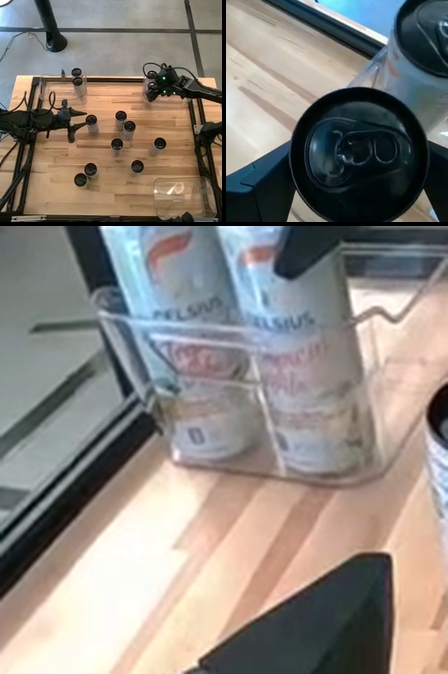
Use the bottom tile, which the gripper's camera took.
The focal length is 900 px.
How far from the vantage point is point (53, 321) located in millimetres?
3079

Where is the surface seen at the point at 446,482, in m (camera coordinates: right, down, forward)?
(0.066, 0.010, 0.264)

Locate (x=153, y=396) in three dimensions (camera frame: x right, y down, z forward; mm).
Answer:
(-36, -31, 540)

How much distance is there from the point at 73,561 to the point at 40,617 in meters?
0.041

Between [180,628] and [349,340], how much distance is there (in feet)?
0.550

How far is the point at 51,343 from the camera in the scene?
115.93 inches

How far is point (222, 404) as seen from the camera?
527mm

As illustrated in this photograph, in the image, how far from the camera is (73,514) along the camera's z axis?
0.555 meters

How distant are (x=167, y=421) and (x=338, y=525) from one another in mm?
126

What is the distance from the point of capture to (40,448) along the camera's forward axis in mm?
2437

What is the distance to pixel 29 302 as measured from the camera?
3.252 metres

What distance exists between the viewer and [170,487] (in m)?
0.554

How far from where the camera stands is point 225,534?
0.506 meters

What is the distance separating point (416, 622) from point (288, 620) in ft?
1.125

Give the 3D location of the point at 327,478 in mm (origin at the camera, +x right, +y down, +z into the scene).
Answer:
(59, 16, 513)

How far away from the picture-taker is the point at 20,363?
2.882 m

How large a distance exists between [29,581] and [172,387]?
12.7 centimetres
